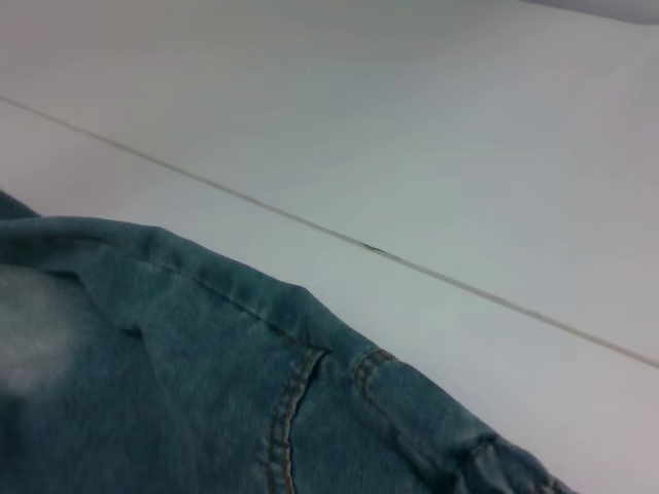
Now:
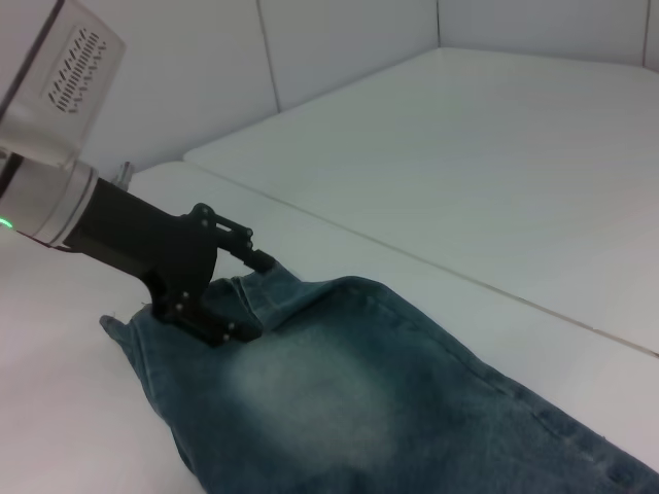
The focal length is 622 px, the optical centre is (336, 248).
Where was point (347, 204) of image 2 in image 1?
[66, 96]
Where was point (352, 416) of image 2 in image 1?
[27, 330]
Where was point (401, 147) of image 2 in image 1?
[141, 37]
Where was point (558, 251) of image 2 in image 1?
[290, 149]
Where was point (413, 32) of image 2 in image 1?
out of view
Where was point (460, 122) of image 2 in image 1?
[211, 16]
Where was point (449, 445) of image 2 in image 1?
[137, 350]
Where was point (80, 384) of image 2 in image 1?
out of view
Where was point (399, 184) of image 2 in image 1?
[132, 76]
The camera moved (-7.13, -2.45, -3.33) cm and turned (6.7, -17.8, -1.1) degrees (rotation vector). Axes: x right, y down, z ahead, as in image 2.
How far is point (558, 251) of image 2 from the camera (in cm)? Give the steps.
Match in image 1: (290, 149)
Lens distortion: small
With the camera's turn undone = (290, 149) rotated by (-6.7, 17.8, 1.1) degrees = (487, 223)
Disparity in x = 487 - 558 = -71 px
Pixels from centre = 487 - 336 = 151 px
Depth = (focal length * move right - pixels from centre * move ahead) / disparity = (622 * (-7.13) - 151 * (-3.33)) / (-71) = (-4434.86 - (-502.83)) / (-71) = -3932.03 / (-71) = 55.4 cm
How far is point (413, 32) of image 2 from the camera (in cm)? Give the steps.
Match in image 1: out of view, so can't triangulate
Depth ~ 116.4 cm
